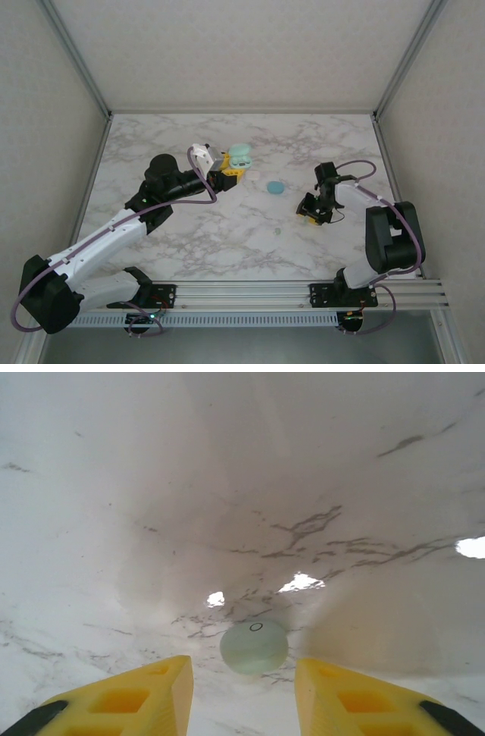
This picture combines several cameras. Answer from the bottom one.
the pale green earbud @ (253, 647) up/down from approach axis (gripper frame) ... 0.6 cm up
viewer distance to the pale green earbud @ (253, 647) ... 9.3 cm
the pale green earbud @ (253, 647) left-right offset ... 0.3 cm right
